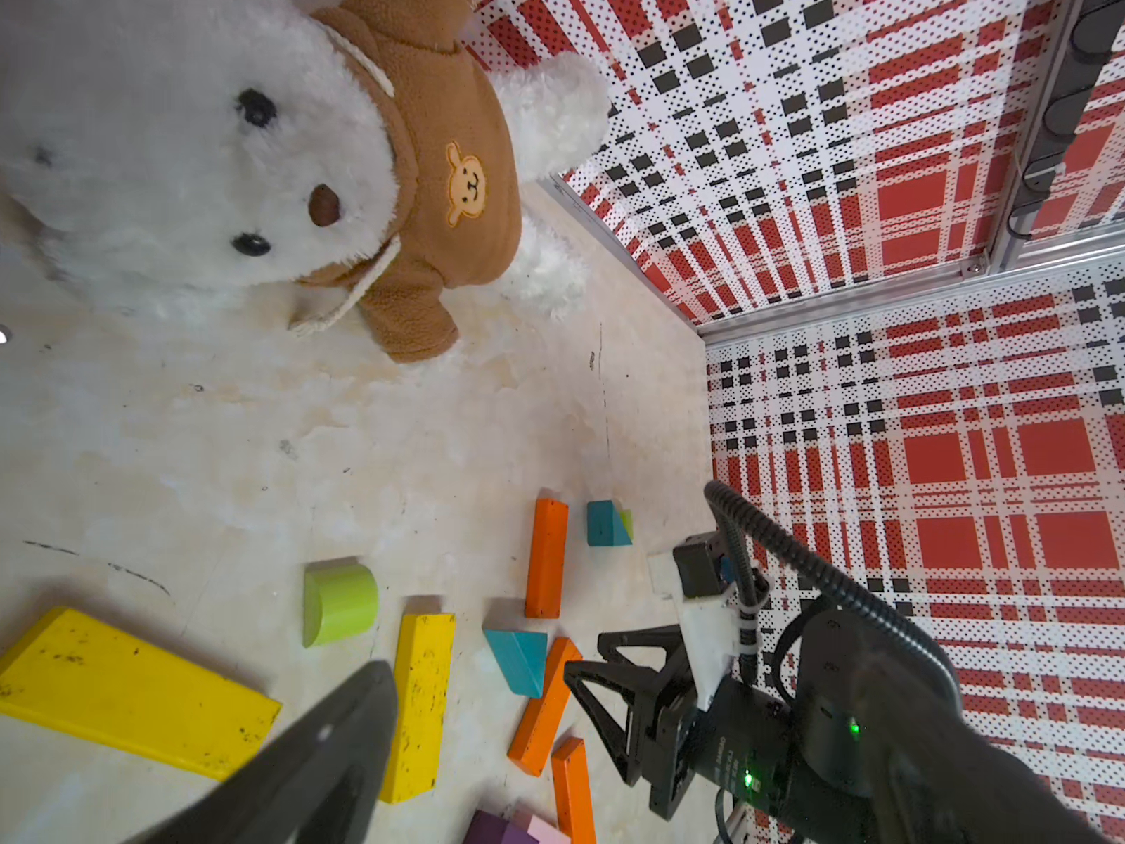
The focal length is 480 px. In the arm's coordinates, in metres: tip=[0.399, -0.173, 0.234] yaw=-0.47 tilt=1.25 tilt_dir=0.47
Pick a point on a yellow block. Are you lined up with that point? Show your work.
Yellow block: at (85, 681)
Going straight down, the gripper lands at: (185, 661)
Gap right in the image: about -0.027 m
Gap up in the image: about -0.005 m
Image right, in the arm's axes = (cos(yaw), sin(yaw)) = (cos(-0.47), sin(-0.47)) = (0.892, -0.453)
Image up, in the arm's axes = (-sin(yaw), cos(yaw)) = (0.453, 0.892)
Move = gap right * image right + gap up * image up = -0.027 * (0.892, -0.453) + (-0.005) * (0.453, 0.892) = (-0.026, 0.008) m
New position = tip + move = (0.399, -0.173) + (-0.026, 0.008) = (0.373, -0.165) m
Distance to move = sqrt((-0.026)^2 + 0.008^2) = 0.027 m
Lined up (within 0.02 m)? 0.027 >= 0.02, so no
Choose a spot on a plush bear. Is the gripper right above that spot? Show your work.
Plush bear: at (221, 145)
Going straight down, the gripper lands at: (185, 661)
Gap right in the image: about -0.063 m (as if seen from straight overhead; perspective puts the point's pixel right of the landing spot)
Gap up in the image: about 0.152 m
Image right, in the arm's axes = (cos(yaw), sin(yaw)) = (cos(-0.47), sin(-0.47)) = (0.892, -0.453)
Image up, in the arm's axes = (-sin(yaw), cos(yaw)) = (0.453, 0.892)
Move = gap right * image right + gap up * image up = -0.063 * (0.892, -0.453) + 0.152 * (0.453, 0.892) = (0.013, 0.164) m
New position = tip + move = (0.399, -0.173) + (0.013, 0.164) = (0.412, -0.009) m
Distance to move = sqrt(0.013^2 + 0.164^2) = 0.165 m
Lined up (within 0.02 m)? 0.165 >= 0.02, so no
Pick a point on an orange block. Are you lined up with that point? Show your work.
Orange block: at (535, 733)
Going straight down, the gripper lands at: (185, 661)
Gap right in the image: about 0.229 m
Gap up in the image: about -0.055 m
Image right, in the arm's axes = (cos(yaw), sin(yaw)) = (cos(-0.47), sin(-0.47)) = (0.892, -0.453)
Image up, in the arm's axes = (-sin(yaw), cos(yaw)) = (0.453, 0.892)
Move = gap right * image right + gap up * image up = 0.229 * (0.892, -0.453) + (-0.055) * (0.453, 0.892) = (0.179, -0.153) m
New position = tip + move = (0.399, -0.173) + (0.179, -0.153) = (0.578, -0.326) m
Distance to move = sqrt(0.179^2 + (-0.153)^2) = 0.235 m
Lined up (within 0.02 m)? 0.235 >= 0.02, so no
